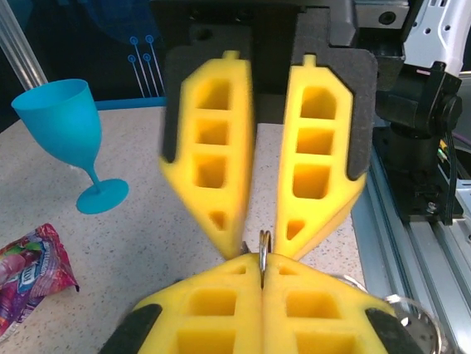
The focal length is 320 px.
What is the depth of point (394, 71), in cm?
13.3
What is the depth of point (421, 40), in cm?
34.3
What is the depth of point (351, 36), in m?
0.102
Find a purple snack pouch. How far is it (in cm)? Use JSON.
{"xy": [32, 270], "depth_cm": 31.8}
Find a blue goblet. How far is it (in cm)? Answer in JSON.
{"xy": [56, 110], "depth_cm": 35.3}
